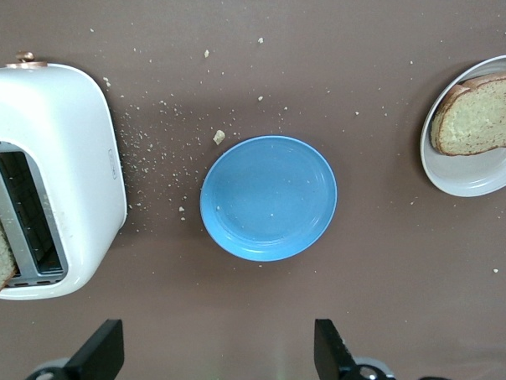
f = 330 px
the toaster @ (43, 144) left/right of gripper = left
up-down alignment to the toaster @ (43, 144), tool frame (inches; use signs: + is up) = 4
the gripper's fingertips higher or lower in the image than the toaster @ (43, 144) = lower
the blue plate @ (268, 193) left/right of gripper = right
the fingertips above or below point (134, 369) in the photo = above
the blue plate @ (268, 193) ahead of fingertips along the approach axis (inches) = 13
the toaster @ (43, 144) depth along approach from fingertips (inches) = 5
